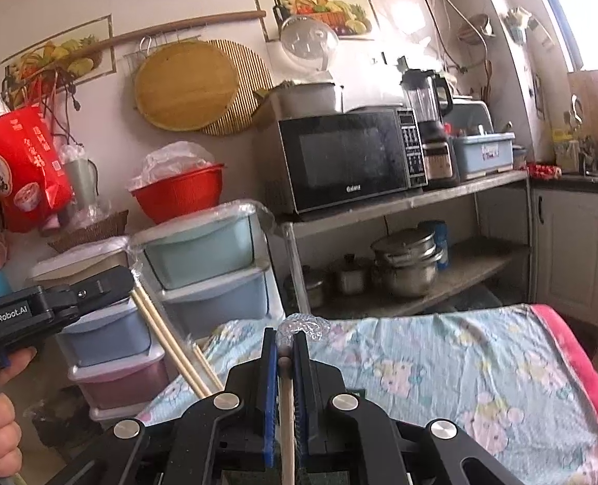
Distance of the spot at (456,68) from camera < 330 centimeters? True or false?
true
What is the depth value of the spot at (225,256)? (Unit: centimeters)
82.6 centimeters.
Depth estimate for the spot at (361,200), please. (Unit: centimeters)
About 90.5 centimeters from the camera.
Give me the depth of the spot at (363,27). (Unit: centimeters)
I'd say 121.6 centimeters.
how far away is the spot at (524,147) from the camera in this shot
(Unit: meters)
Its depth is about 1.338 meters.
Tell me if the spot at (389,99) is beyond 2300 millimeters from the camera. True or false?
false
